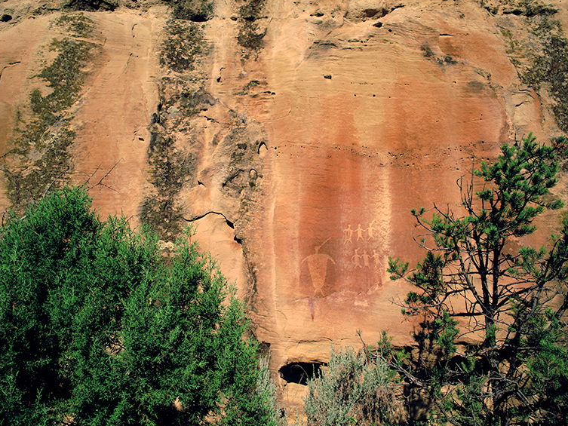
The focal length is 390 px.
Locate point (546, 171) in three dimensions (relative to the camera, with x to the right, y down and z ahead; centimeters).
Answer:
(331, -52, 493)

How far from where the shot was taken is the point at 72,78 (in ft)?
22.5

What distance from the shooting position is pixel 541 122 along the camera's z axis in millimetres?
6478

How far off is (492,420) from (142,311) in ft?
16.1

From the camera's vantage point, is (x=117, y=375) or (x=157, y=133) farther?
(x=157, y=133)

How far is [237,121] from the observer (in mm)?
6867

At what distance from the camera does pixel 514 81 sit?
6563mm

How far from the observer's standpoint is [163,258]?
6.65 metres

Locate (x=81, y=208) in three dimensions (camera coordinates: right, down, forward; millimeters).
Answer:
(-3155, -71, 6106)

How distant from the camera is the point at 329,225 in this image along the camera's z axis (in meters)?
6.45

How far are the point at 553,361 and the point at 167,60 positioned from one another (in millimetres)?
7396

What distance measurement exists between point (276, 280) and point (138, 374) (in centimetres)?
244

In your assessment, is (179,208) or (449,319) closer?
(449,319)

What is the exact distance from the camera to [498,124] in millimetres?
6404

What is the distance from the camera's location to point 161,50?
23.3 ft

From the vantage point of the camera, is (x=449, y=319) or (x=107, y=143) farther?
(x=107, y=143)

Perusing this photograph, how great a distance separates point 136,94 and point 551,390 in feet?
25.2

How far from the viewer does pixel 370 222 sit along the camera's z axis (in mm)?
6467

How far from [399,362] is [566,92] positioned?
5.32m

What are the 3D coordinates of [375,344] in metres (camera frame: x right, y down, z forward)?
(1.49, 2.14, 6.41)

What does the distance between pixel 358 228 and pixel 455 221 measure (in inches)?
57.8
